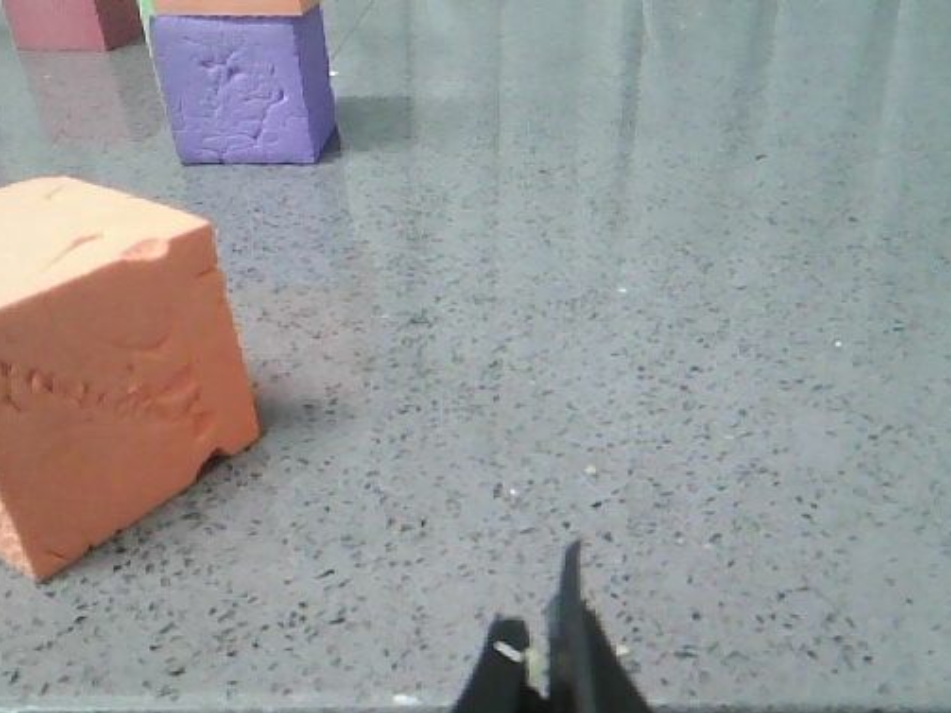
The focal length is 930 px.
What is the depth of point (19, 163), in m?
0.413
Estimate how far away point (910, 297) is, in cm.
29.5
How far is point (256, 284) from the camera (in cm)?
31.1
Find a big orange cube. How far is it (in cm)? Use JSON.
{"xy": [84, 360], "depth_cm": 18.9}
